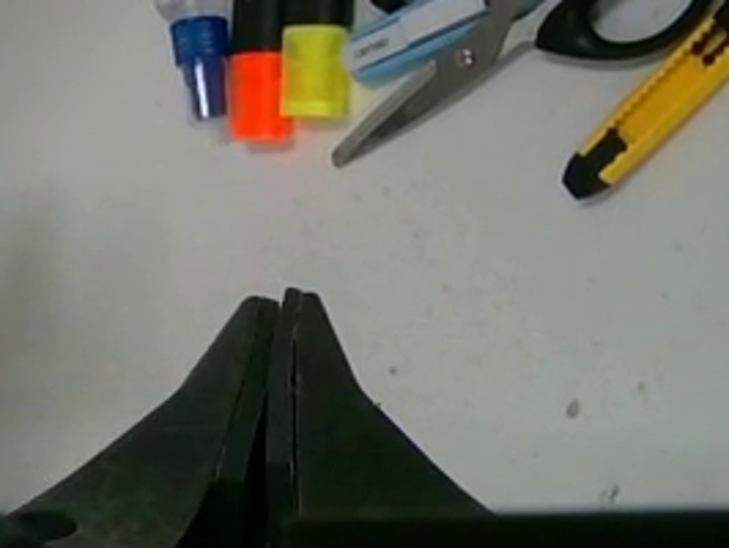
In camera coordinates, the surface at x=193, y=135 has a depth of 44.1 cm.
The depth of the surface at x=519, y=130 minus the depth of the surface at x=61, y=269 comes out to -16.8 cm.
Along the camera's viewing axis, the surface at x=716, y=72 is 29.1 cm out.
